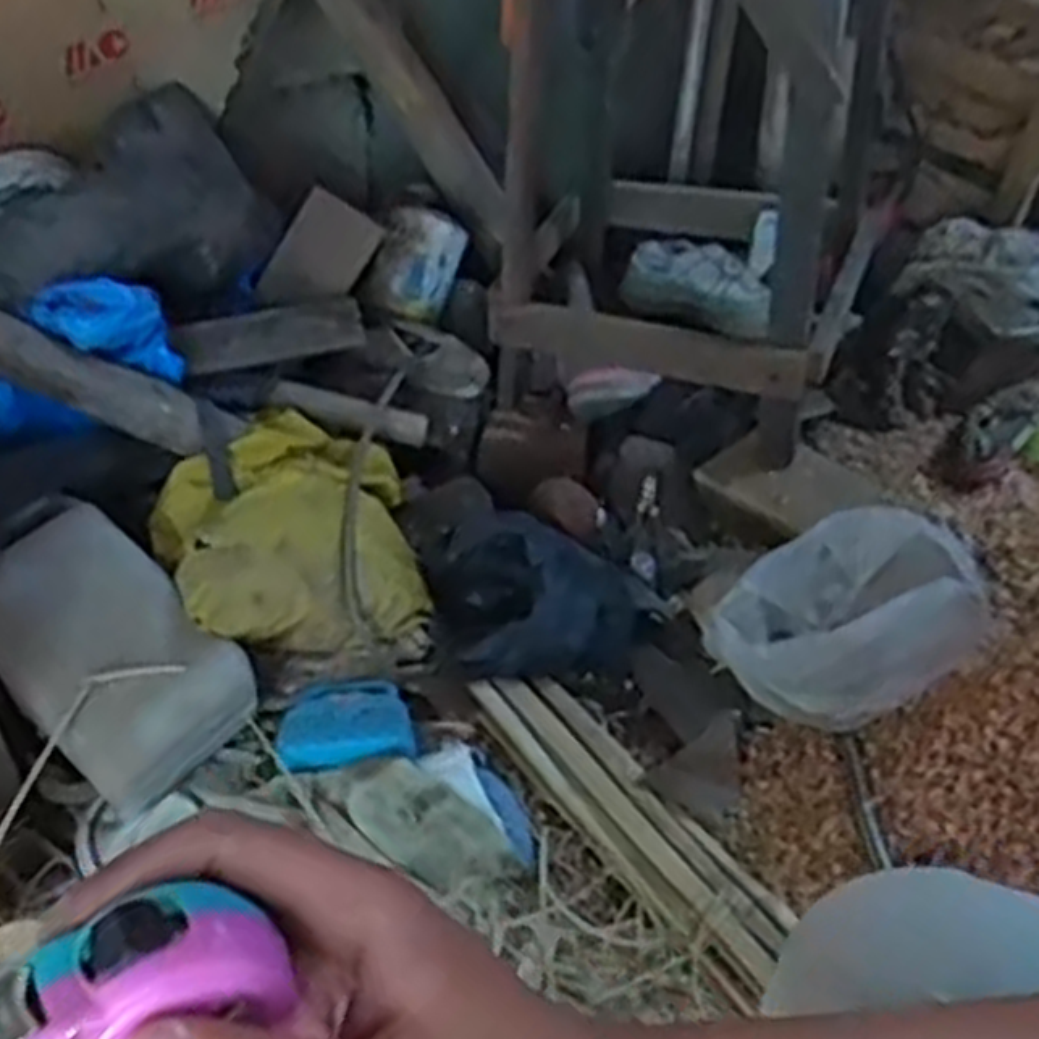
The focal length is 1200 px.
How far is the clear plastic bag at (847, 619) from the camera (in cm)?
112.3
